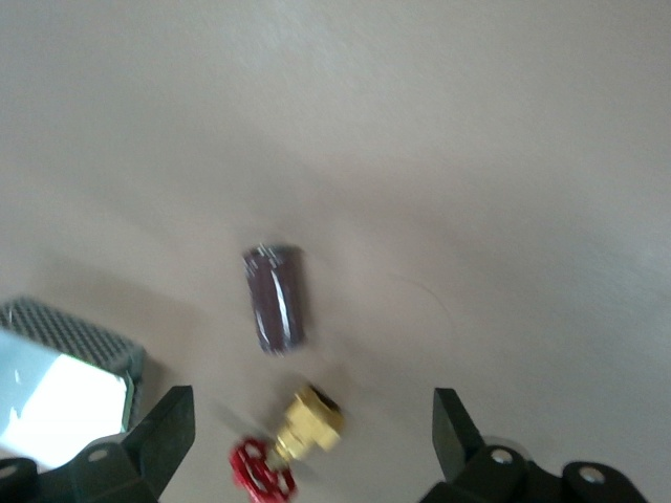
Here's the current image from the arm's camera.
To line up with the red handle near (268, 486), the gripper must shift left.
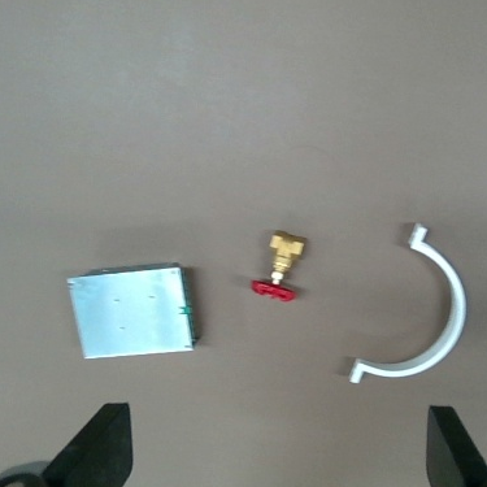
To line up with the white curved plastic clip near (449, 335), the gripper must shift right.
